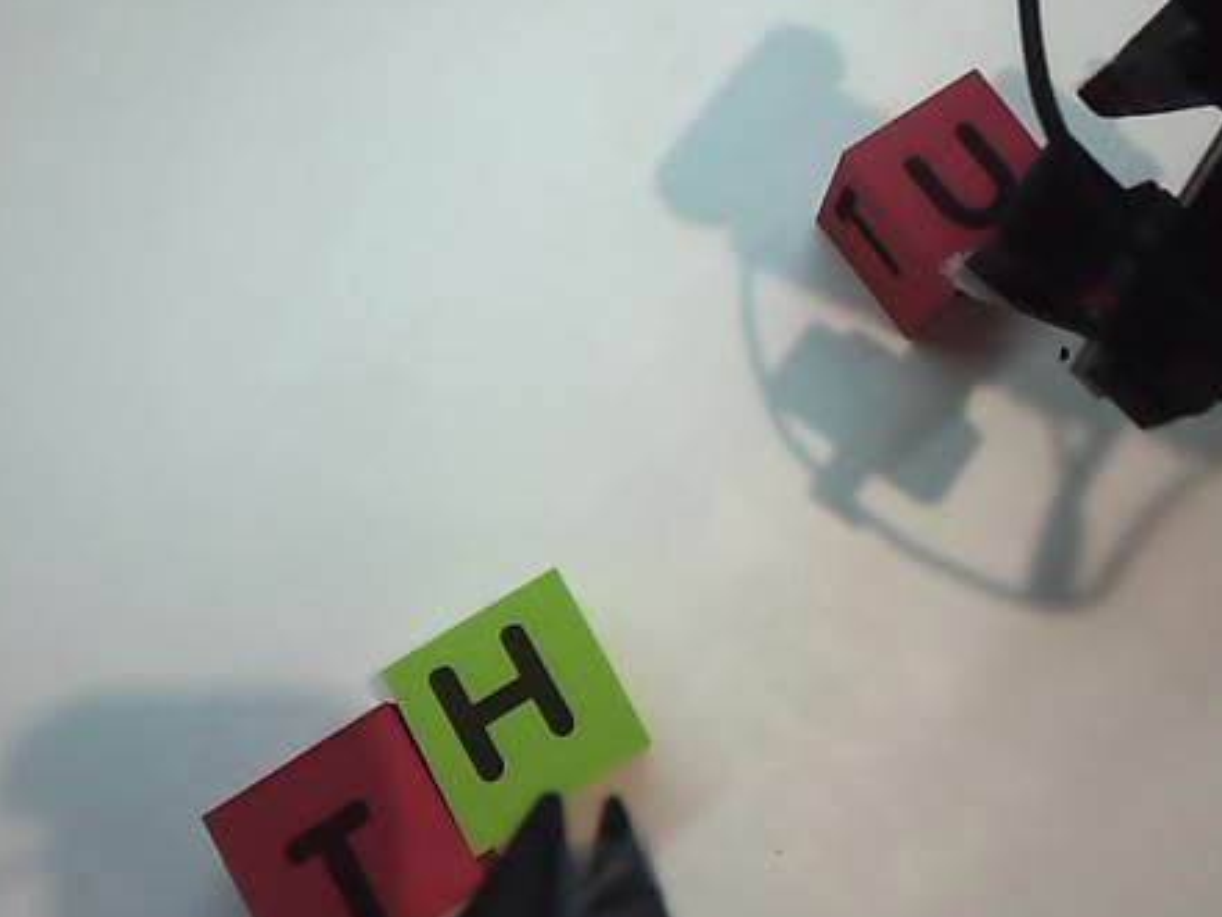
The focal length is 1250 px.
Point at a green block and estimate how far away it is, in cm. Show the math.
Location: (519, 713)
Edges: (428, 763), (605, 659)
Apparent span = √((605 − 428)² + (763 − 659)²) = 205 px
True span ≈ 5.0 cm
Distance from the camera = focal length × true span ÷ apparent span = 1250 × 5.0 ÷ 205 = 30.5 cm
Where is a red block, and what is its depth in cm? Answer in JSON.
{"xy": [347, 854], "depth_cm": 30.5}
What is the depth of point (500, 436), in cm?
39.0
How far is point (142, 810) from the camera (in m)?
0.352
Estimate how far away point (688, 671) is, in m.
0.372
